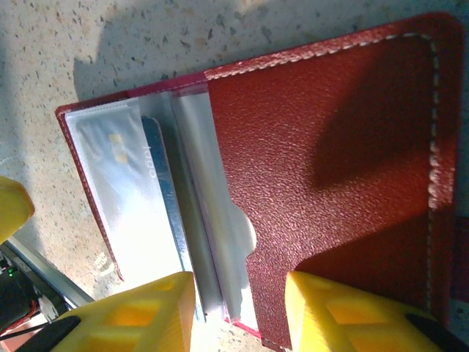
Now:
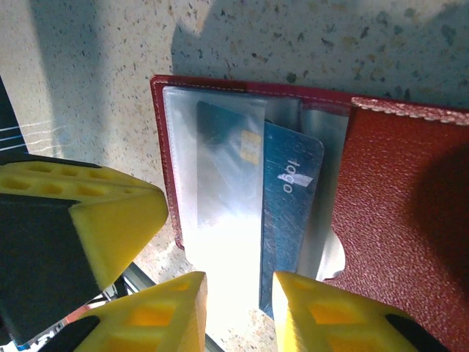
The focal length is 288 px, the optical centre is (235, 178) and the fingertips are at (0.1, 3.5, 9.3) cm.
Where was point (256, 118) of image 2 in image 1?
[135, 118]
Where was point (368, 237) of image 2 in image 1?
[262, 197]
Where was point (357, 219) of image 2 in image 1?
[248, 183]
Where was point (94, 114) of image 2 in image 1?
[9, 126]
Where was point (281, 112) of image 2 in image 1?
[157, 107]
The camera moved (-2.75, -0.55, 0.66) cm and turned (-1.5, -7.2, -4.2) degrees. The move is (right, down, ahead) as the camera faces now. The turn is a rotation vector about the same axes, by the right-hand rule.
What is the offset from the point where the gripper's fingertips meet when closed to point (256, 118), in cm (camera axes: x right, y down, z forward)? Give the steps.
Same point in image 1: (135, 118)
Lens distortion: small
With the camera's turn undone = (135, 118) rotated by (1.5, 7.2, 4.2) degrees = (178, 107)
Disparity in x = 178 − 256 = -78 px
Pixels from centre = 178 − 235 = -57 px
Depth = (focal length × move right − pixels from centre × move ahead) / disparity = (288 × (-2.75) − (-57) × 0.66) / (-78) = (-792 − (-37.62)) / (-78) = -754.38 / (-78) = 9.7 cm
Right of the camera = (x − centre x) × depth / focal length = (256 − 235) × 9.7 / 288 = 0.7 cm
Down from the camera = (y − centre y) × depth / focal length = (118 − 178) × 9.7 / 288 = -2.0 cm
Offset = (right, down, depth) − fingertips = (0.7, -2.0, 9.7) − (0.1, 3.5, 9.3) = (0.6, -5.5, 0.4) cm
Between the fingers? no
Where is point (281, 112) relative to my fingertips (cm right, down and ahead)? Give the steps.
Same point in image 1: (157, 107)
Lens distortion: small
With the camera's turn undone = (157, 107) rotated by (1.5, 7.2, 4.2) degrees = (200, 97)
Disparity in x = 200 − 281 = -81 px
Pixels from centre = 200 − 235 = -35 px
Depth = (focal length × move right − pixels from centre × move ahead) / disparity = (288 × (-2.75) − (-35) × 0.66) / (-81) = (-792 − (-23.1)) / (-81) = -768.9 / (-81) = 9.5 cm
Right of the camera = (x − centre x) × depth / focal length = (281 − 235) × 9.5 / 288 = 1.5 cm
Down from the camera = (y − centre y) × depth / focal length = (112 − 178) × 9.5 / 288 = -2.2 cm
Offset = (right, down, depth) − fingertips = (1.5, -2.2, 9.5) − (0.1, 3.5, 9.3) = (1.4, -5.7, 0.2) cm
Between the fingers? no
